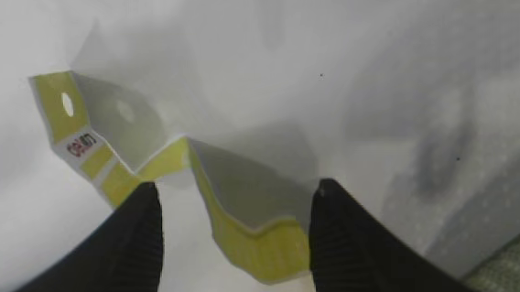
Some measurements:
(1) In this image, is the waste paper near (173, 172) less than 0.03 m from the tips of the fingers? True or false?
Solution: false
